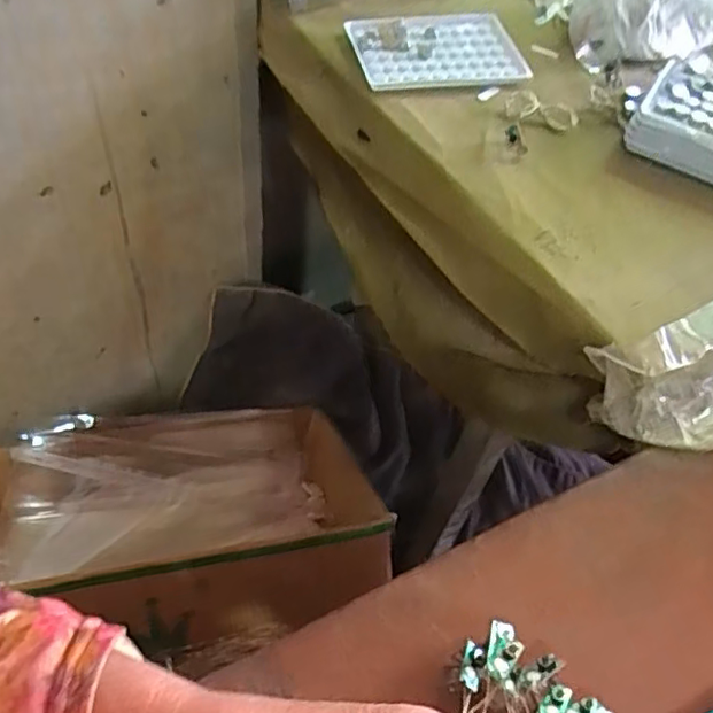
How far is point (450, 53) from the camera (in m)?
0.555
